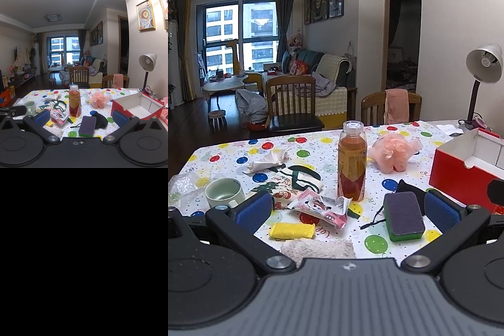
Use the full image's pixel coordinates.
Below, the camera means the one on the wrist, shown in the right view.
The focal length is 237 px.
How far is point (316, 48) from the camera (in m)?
3.67
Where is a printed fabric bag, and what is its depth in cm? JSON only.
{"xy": [294, 178], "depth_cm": 56.9}
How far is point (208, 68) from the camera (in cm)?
425.6
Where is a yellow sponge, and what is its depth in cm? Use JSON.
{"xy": [292, 230], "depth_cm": 41.3}
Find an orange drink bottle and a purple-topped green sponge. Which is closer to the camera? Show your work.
Orange drink bottle: at (351, 161), depth ≈ 49.4 cm
Purple-topped green sponge: at (403, 216), depth ≈ 43.9 cm
Compare the depths: 43.9 < 49.4
Answer: purple-topped green sponge
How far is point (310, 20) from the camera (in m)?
3.81
